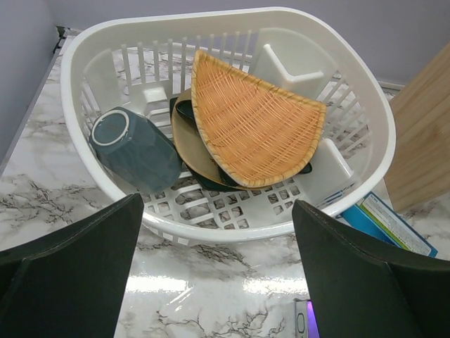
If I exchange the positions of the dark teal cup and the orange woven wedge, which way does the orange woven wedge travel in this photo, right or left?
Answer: left
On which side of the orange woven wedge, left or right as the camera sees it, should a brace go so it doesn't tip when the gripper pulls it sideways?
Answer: left
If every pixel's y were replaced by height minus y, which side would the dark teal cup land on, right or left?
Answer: left
